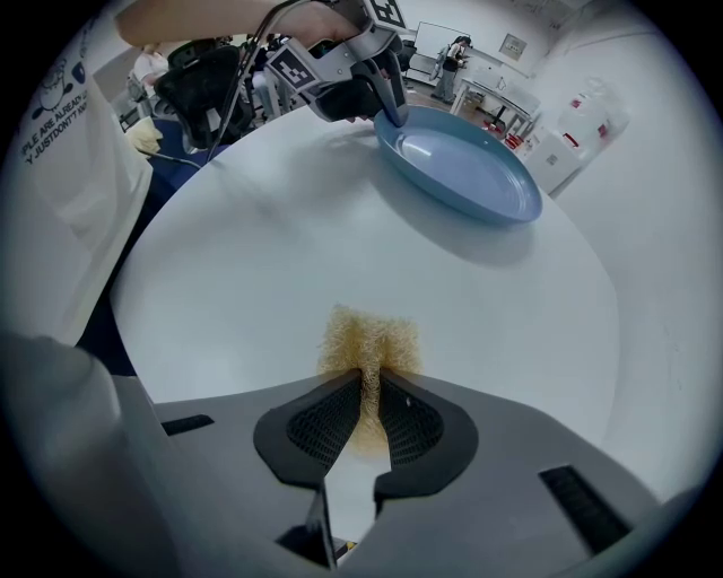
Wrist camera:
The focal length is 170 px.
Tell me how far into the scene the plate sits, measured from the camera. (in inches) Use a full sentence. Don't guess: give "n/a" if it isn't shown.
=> Seen from the camera, the plate lies at a depth of 8.2 in.
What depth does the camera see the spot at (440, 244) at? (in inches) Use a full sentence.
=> The photo places the spot at (440, 244) at a depth of 6.0 in.
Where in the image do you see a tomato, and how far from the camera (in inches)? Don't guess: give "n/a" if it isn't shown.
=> n/a
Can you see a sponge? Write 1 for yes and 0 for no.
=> 1
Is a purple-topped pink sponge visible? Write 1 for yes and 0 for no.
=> 0
